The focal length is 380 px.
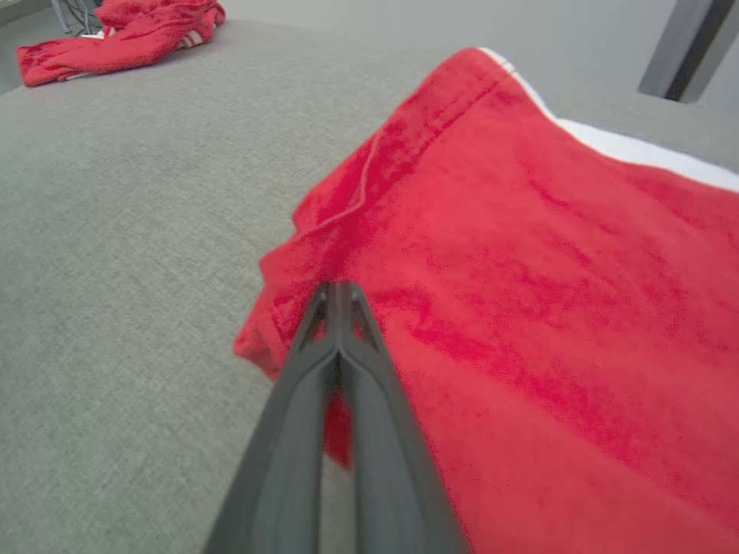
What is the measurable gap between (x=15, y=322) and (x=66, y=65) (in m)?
0.310

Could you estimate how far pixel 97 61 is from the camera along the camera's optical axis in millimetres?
324

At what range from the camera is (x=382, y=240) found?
0.405 ft

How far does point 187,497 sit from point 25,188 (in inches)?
9.09

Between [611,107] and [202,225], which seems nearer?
[202,225]

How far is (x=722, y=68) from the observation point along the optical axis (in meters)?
0.442

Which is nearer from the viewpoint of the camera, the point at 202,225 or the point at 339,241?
the point at 339,241

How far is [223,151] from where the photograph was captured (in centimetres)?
22.1

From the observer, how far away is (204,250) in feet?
0.561

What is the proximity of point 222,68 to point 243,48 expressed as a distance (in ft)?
0.172

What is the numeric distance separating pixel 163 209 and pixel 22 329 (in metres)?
0.085

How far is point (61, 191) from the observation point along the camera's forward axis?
0.211 metres

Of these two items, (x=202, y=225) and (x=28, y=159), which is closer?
(x=202, y=225)

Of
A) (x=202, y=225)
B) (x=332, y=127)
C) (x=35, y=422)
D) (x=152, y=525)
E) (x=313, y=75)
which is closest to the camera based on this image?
(x=152, y=525)

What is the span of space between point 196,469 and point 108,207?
156 mm

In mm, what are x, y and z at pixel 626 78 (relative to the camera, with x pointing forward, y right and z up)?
(498, 334, 259)

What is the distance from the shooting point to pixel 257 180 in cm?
20.1

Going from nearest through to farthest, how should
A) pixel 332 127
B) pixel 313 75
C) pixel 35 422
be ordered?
pixel 35 422 → pixel 332 127 → pixel 313 75

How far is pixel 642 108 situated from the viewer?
9.91 inches

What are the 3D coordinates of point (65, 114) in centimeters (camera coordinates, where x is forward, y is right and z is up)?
(27.9, -24.6, 13.2)

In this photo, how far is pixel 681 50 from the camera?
45.2cm

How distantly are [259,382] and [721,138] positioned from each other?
0.947 feet

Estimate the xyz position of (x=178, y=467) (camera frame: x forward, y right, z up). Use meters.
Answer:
(0.118, -0.062, -0.062)
